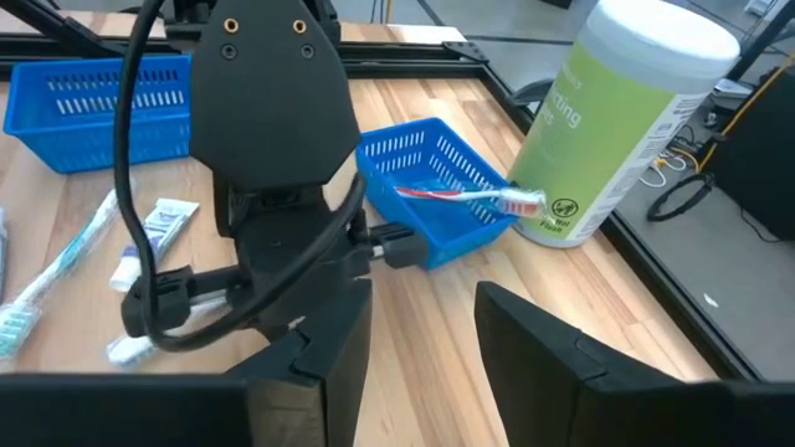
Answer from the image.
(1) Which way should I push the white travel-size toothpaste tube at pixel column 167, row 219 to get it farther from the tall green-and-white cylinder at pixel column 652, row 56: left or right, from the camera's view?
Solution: left
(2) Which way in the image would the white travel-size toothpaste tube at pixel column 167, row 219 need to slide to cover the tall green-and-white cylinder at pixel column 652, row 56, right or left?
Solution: right
